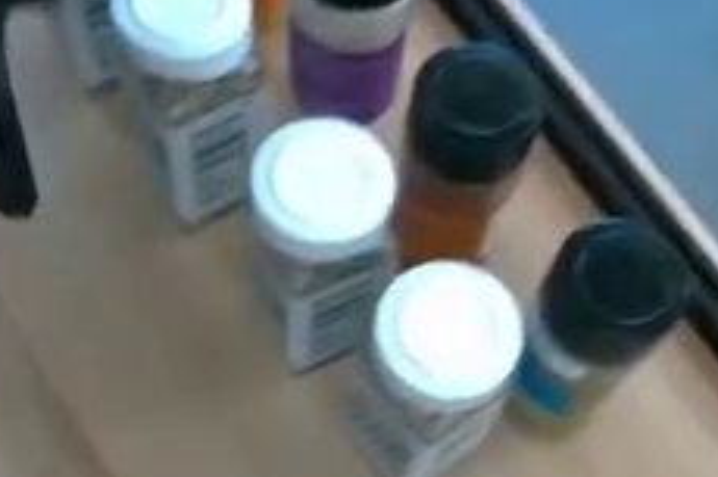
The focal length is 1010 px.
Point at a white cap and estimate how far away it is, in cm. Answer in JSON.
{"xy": [179, 1], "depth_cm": 32.7}
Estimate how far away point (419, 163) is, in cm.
35.2
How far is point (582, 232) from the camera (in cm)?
32.6
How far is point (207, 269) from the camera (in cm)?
41.3
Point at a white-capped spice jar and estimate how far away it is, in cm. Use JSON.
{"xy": [191, 91], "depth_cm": 34.2}
